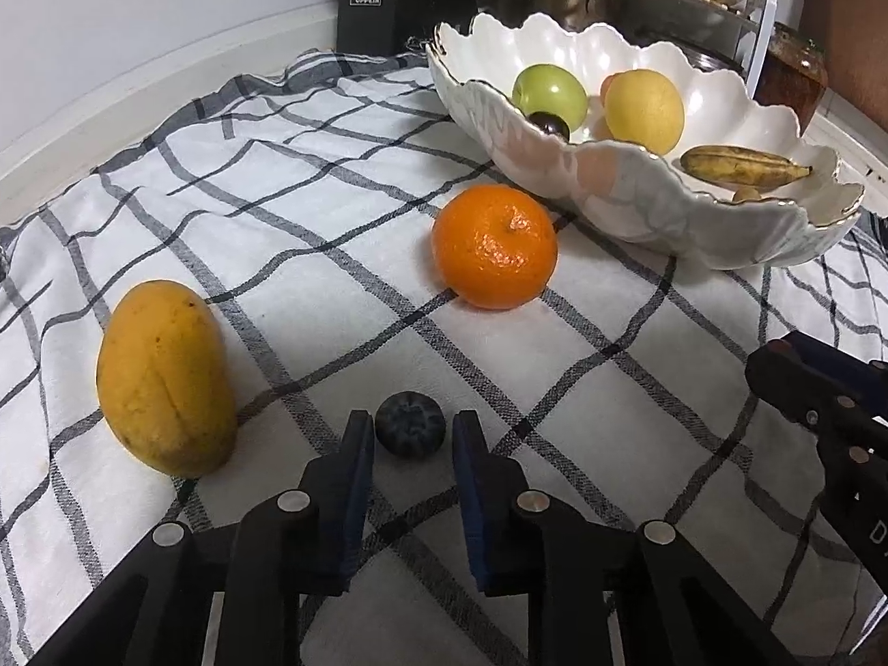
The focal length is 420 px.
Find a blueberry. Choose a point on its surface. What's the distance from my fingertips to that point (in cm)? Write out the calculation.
Where the fingertips would meet: pixel (411, 425), depth: about 13.1 cm
Blueberry: pixel (409, 433), depth: about 12.0 cm
Ahead = object depth - fingertip depth = 12.0 - 13.1 = -1.1 cm
Right of the fingertips: about 0.0 cm
Down from the fingertips: about 0.0 cm
Distance = sqrt(ahead^2 + right^2 + down^2) = sqrt((-1.1)^2 + 0.0^2 + 0.0^2) = 1.1 cm
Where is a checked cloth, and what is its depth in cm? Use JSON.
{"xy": [588, 398], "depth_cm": 13.6}
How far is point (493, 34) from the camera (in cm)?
25.7
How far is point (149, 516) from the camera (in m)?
0.11
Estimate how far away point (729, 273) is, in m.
0.18
